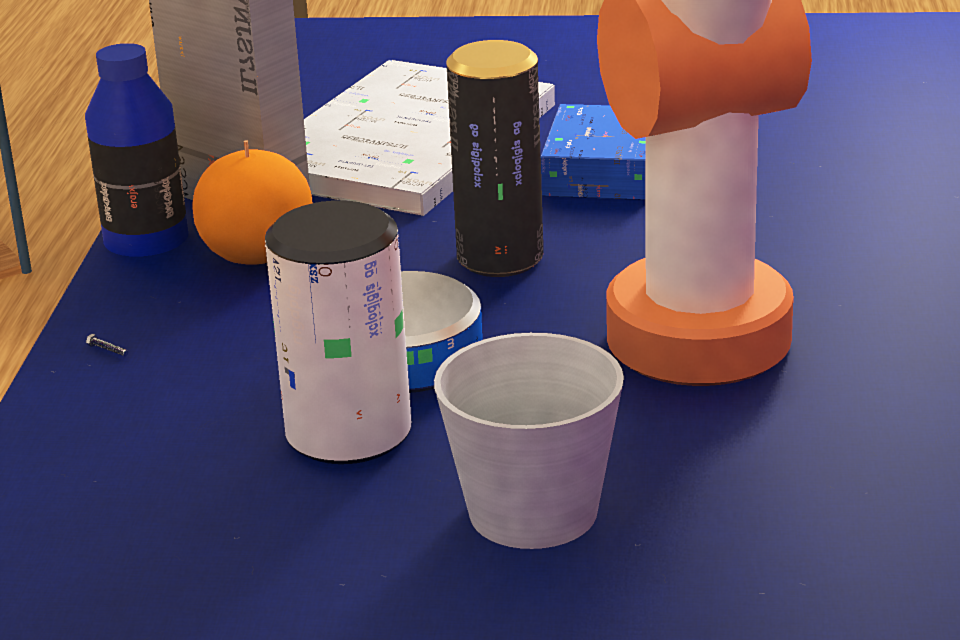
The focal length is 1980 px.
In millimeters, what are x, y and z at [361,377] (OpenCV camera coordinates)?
(-59, 29, 989)

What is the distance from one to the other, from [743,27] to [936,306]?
24.3cm

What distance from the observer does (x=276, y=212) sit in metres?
1.182

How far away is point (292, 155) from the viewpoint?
126.0 centimetres

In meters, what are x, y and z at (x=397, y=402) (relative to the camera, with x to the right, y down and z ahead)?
(-0.042, 0.042, 1.011)

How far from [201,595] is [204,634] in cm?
3.0

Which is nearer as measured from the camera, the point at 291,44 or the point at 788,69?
the point at 788,69

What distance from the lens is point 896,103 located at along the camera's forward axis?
4.590 ft

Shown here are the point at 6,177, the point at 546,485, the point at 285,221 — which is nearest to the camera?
the point at 546,485

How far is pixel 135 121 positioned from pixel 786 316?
1.348ft

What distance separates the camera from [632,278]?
1.107 metres

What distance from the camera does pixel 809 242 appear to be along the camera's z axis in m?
1.214

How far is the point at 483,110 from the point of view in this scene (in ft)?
3.726

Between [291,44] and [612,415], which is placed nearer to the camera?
[612,415]

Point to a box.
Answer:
[592, 156]

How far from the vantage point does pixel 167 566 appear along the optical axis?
3.095 ft

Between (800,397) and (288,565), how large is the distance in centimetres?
29.5

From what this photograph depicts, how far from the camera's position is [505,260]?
118.1 centimetres
